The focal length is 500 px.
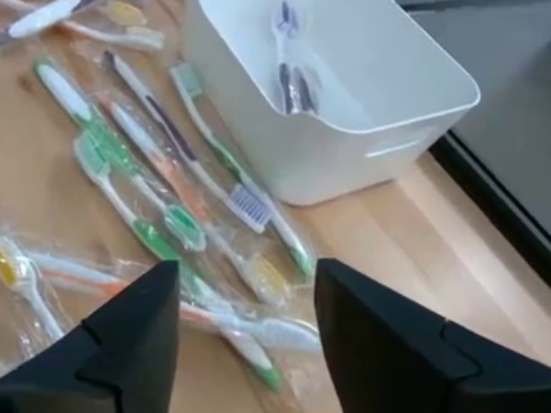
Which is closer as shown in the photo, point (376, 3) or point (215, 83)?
point (215, 83)

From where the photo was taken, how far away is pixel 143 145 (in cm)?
31.2

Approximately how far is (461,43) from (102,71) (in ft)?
7.634

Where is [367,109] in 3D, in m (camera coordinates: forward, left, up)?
(0.404, -0.070, 0.076)

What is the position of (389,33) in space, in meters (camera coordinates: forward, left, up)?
(0.378, -0.082, 0.127)

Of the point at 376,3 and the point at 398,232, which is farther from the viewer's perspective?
the point at 376,3

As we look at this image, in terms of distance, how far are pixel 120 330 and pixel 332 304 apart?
4.4 cm

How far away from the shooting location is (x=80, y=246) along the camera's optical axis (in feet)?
0.860

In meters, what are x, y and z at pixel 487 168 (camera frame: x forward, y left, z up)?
(0.406, -0.160, 0.030)

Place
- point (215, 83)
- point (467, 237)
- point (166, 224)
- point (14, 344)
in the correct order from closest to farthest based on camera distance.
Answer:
point (14, 344) < point (166, 224) < point (215, 83) < point (467, 237)

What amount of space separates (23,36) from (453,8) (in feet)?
8.527

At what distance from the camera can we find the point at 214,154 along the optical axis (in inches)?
13.03

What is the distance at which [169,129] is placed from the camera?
328mm

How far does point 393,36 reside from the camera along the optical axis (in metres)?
0.375

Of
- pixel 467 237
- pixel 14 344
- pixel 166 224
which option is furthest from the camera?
pixel 467 237

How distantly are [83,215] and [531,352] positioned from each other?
284 mm

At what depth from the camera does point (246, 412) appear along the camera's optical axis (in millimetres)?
245

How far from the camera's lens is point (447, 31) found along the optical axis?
2.395m

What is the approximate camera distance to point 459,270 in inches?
13.77

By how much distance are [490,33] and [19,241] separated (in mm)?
2681

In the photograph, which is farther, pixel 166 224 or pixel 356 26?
pixel 356 26

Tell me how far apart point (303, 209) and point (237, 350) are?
110mm

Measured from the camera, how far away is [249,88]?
31.0 centimetres
